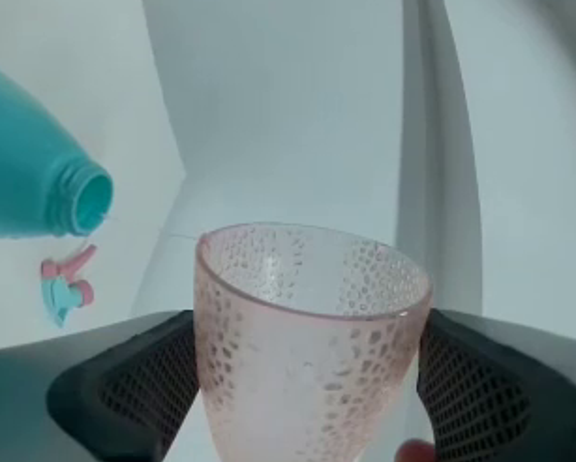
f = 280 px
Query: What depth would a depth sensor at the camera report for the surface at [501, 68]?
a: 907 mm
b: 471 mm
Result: a: 907 mm
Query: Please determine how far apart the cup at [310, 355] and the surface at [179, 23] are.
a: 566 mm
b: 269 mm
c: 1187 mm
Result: c: 1187 mm
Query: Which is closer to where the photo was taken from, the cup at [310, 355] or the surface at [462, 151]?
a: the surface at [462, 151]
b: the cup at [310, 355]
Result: b: the cup at [310, 355]
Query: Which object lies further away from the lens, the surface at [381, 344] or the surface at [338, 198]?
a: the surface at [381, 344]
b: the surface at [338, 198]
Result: b: the surface at [338, 198]
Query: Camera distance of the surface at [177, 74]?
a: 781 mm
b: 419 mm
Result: a: 781 mm
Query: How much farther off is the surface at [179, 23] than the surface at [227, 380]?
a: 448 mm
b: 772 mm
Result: b: 772 mm
